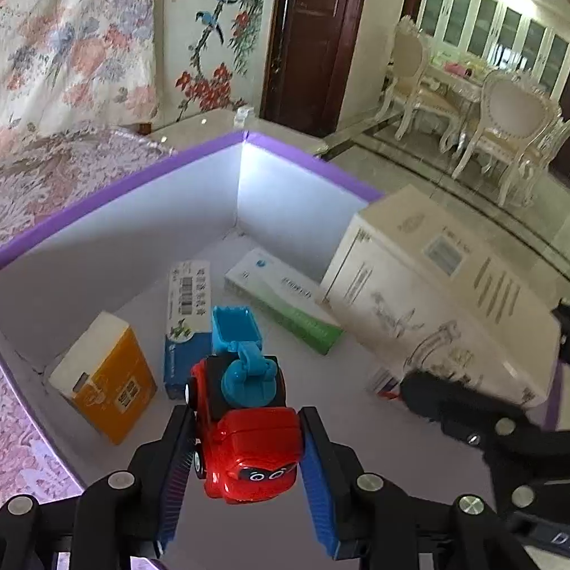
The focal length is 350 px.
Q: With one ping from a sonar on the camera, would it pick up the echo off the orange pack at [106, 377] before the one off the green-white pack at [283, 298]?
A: yes
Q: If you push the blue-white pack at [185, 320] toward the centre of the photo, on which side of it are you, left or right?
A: left
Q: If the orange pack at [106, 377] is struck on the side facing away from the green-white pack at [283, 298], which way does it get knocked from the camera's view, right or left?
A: right
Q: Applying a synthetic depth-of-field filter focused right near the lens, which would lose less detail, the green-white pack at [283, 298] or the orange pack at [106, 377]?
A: the orange pack
